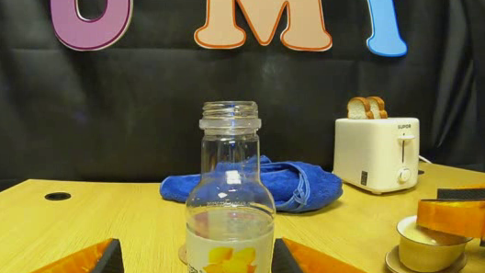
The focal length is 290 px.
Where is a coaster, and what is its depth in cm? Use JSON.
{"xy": [394, 265], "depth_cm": 19.9}
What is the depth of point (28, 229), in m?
0.34
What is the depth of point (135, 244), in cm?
32.8
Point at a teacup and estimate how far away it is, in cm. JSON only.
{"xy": [431, 248], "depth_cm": 16.4}
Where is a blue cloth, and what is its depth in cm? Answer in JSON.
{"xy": [304, 187], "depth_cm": 41.3}
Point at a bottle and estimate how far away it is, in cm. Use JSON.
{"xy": [231, 200], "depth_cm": 16.3}
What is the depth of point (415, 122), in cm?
45.8
